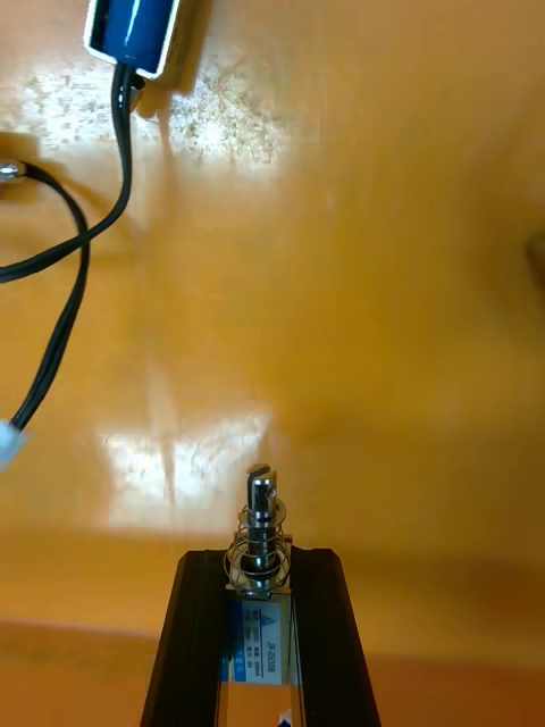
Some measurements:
I'd like the distance from the camera to the surface at x=299, y=542. Tell me briefly. The surface at x=299, y=542 is at a depth of 0.148 m.
I'd like the distance from the camera to the surface at x=17, y=557. Tell me briefly. The surface at x=17, y=557 is at a depth of 0.164 m.
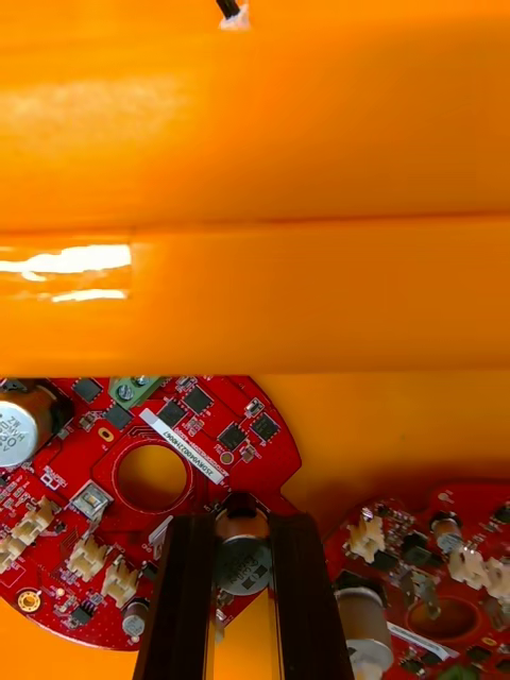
I'd like the distance from the camera to the surface at x=328, y=559. Tell me briefly. The surface at x=328, y=559 is at a depth of 0.117 m.
I'd like the distance from the camera to the surface at x=384, y=192. Tell me briefly. The surface at x=384, y=192 is at a depth of 0.036 m.
